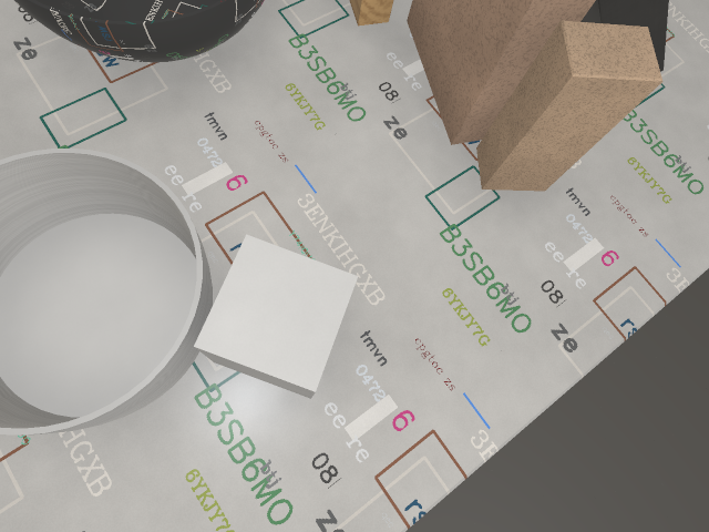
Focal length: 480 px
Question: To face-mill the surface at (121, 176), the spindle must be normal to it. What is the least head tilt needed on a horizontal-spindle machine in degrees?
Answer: 2

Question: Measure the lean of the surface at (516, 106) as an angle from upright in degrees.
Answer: 0

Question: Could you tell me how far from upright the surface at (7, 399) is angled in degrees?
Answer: 9

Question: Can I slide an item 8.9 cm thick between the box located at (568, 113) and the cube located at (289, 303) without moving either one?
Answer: Yes.

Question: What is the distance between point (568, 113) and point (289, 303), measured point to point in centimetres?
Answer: 17.4

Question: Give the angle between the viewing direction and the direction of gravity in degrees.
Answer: 19

